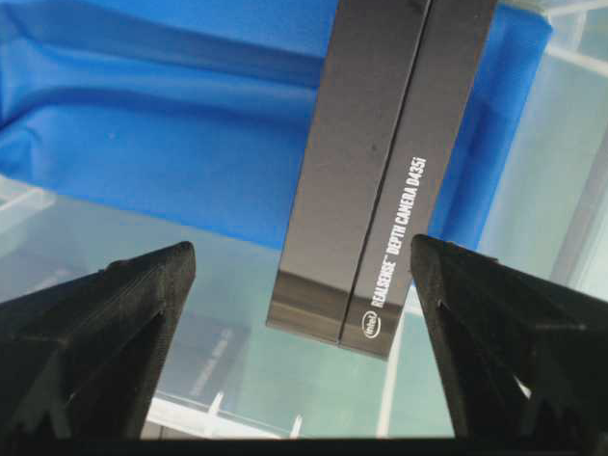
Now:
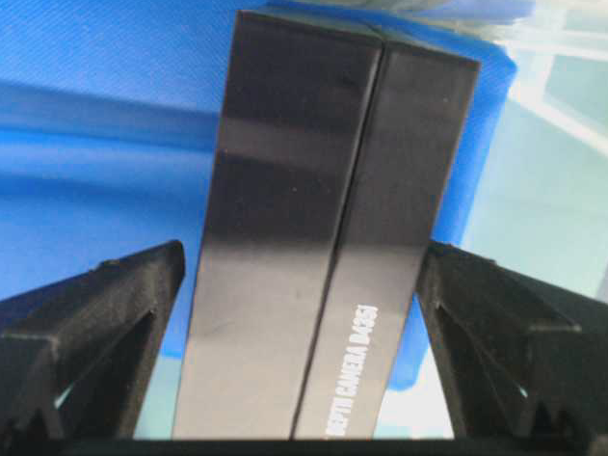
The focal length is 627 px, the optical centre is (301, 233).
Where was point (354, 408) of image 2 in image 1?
[406, 234]
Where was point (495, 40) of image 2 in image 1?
[540, 12]
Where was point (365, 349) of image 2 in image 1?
[416, 190]
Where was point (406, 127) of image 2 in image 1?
[449, 34]
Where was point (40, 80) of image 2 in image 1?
[205, 30]
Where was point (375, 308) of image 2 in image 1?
[424, 160]
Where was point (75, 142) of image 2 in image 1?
[223, 76]
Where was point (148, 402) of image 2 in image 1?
[253, 296]
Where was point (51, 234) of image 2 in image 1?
[199, 145]
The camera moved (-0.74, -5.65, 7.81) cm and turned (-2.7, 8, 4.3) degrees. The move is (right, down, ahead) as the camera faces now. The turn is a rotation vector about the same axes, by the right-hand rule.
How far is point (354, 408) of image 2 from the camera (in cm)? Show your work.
Same point in image 1: (406, 234)
Lens distortion: small
Without the rotation = (406, 234) rotated by (2.7, -8, -4.3) degrees = (316, 200)
Parallax in y = 200 - 408 = -208 px
Pixels from centre = 200 - 233 = -33 px
Depth = (focal length * move down - pixels from centre * move ahead) / parallax = (627 * (-5.65) - (-33) * 7.81) / (-208) = (-3542.55 - (-257.73)) / (-208) = -3284.82 / (-208) = 15.8 cm
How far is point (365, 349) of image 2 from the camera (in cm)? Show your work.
Same point in image 1: (416, 190)
Lens distortion: small
Without the rotation = (416, 190) rotated by (2.7, -8, -4.3) degrees = (323, 156)
Parallax in y = 156 - 349 = -193 px
Pixels from centre = 156 - 233 = -77 px
Depth = (focal length * move down - pixels from centre * move ahead) / parallax = (627 * (-5.65) - (-77) * 7.81) / (-193) = (-3542.55 - (-601.37)) / (-193) = -2941.18 / (-193) = 15.2 cm
